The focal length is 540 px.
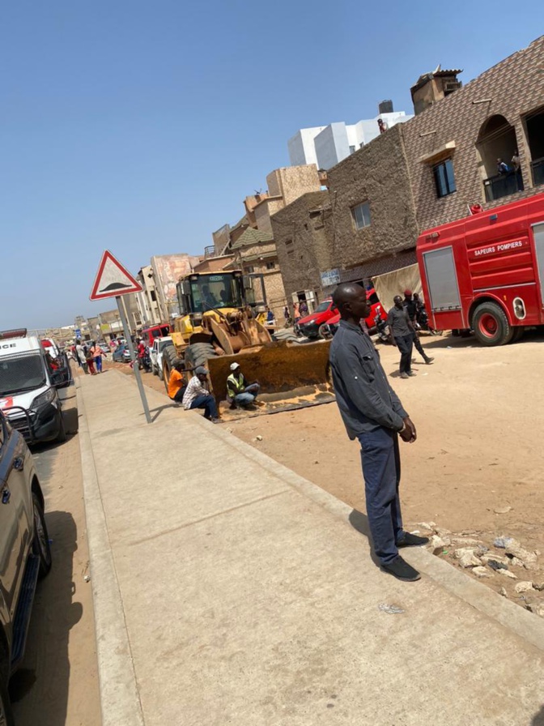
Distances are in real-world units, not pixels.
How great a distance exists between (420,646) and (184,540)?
2.24 meters

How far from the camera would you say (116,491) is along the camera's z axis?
6012 millimetres

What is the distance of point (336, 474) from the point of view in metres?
5.94

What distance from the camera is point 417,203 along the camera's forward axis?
69.2 feet

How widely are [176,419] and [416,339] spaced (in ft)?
18.1

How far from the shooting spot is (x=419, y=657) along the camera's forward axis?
2.52 m

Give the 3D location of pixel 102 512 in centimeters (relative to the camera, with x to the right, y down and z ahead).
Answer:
(-171, 150, 540)

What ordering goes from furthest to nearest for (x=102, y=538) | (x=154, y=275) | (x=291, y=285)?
1. (x=154, y=275)
2. (x=291, y=285)
3. (x=102, y=538)

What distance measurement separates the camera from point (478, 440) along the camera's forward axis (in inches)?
257

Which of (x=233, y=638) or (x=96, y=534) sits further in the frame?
(x=96, y=534)

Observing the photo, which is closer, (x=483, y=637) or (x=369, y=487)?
(x=483, y=637)

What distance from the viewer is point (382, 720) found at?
87.3 inches

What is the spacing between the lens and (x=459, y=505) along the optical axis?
15.6 ft

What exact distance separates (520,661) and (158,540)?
293 centimetres

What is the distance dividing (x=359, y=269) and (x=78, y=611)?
24074 mm

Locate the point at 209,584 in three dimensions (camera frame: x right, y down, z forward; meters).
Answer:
(-0.42, 1.47, 3.57)

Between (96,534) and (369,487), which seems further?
(96,534)

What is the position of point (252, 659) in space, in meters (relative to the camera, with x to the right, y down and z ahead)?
(-0.10, 1.52, 2.75)

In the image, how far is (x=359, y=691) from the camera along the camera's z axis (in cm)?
239

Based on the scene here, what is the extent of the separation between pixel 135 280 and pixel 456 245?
8.18 m

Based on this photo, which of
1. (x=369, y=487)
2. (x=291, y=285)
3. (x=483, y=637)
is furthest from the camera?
(x=291, y=285)

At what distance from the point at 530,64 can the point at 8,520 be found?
714 inches

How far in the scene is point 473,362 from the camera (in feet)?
37.8
